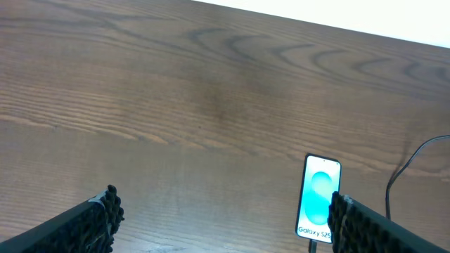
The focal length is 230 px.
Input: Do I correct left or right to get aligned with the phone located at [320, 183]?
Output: My answer: right.
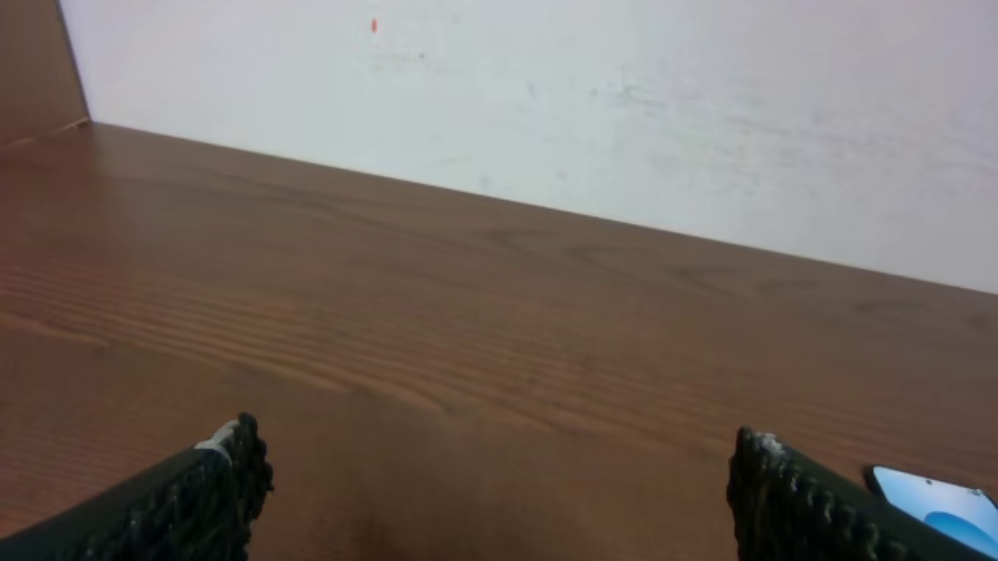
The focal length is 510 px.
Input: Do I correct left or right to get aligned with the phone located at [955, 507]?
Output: My answer: right.
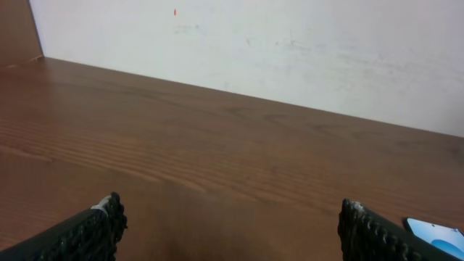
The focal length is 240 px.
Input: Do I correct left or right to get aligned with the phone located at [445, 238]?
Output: My answer: right.
